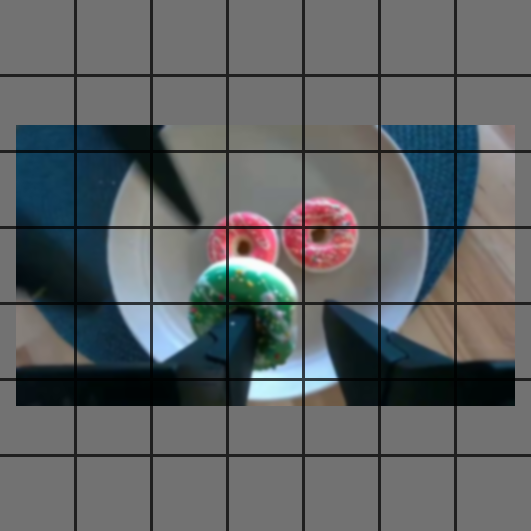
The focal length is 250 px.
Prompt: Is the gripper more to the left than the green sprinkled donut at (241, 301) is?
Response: no

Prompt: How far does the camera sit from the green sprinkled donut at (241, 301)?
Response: 9.1 centimeters

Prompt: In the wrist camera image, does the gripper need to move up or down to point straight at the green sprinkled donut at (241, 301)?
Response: up

